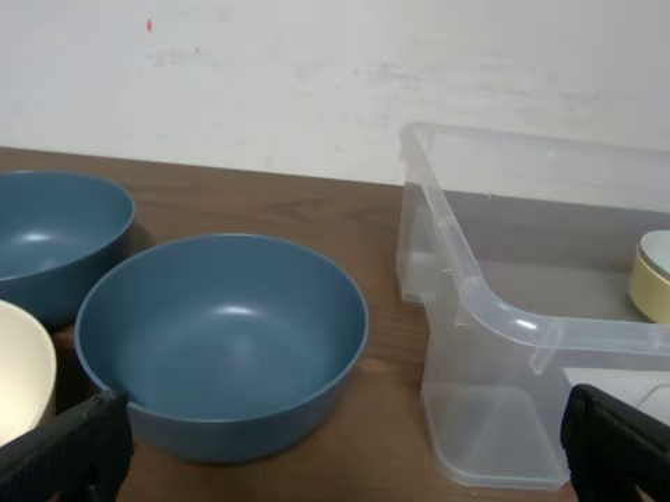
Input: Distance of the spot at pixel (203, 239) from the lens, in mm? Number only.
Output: 337
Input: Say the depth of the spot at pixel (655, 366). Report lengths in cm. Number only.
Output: 18.9
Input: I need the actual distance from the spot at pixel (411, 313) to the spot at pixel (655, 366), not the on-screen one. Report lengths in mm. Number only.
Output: 213
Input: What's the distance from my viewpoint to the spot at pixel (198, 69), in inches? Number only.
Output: 21.3
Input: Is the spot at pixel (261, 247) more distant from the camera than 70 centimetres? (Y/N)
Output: N
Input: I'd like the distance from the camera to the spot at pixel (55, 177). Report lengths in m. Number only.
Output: 0.393
